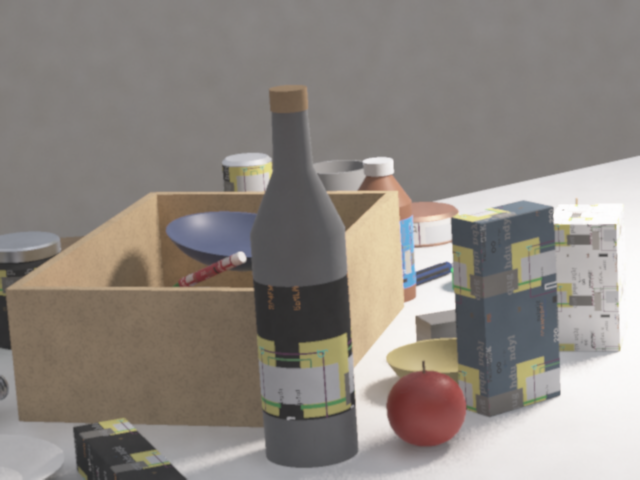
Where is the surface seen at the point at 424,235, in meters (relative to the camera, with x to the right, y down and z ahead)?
(0.116, -0.005, 2.430)

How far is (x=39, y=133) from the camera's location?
540.0 centimetres

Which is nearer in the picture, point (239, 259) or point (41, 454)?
point (41, 454)

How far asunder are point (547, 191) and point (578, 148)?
2760mm

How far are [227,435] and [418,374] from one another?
7.12 inches

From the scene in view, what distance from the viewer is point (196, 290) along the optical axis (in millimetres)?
1838

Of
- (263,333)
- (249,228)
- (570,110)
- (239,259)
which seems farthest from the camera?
(570,110)

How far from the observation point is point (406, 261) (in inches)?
86.93

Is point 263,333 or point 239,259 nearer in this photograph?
point 263,333

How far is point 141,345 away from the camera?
1863 mm

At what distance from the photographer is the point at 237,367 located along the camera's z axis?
6.053 ft

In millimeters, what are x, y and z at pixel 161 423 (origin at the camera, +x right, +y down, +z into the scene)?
(-136, 158, 1876)

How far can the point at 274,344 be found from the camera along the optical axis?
1.73m

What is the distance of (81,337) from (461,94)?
3.57m

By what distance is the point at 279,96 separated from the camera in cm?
170.0

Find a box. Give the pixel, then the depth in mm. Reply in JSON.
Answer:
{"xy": [506, 306], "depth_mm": 1831}

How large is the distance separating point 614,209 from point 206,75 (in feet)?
11.17

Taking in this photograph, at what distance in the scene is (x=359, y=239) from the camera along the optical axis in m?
2.02
